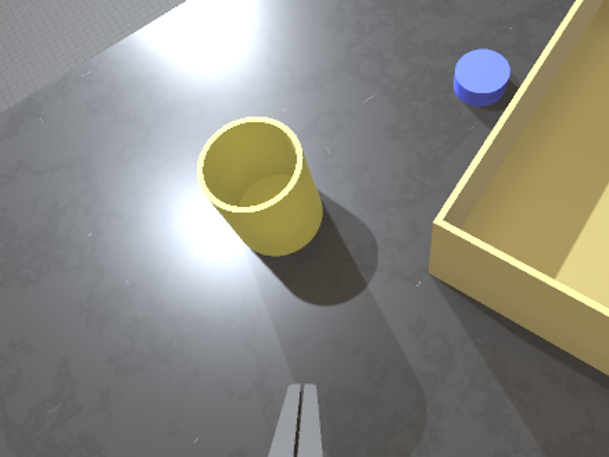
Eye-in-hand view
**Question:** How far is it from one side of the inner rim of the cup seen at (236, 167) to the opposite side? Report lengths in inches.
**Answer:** ~3 inches

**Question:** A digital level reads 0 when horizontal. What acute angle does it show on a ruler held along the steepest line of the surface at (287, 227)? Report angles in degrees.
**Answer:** ~90°

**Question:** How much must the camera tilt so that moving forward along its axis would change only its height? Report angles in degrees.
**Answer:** ~25°

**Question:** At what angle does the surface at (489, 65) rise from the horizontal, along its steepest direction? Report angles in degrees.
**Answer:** ~0°

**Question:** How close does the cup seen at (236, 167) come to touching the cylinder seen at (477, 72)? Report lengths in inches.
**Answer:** ~7 inches

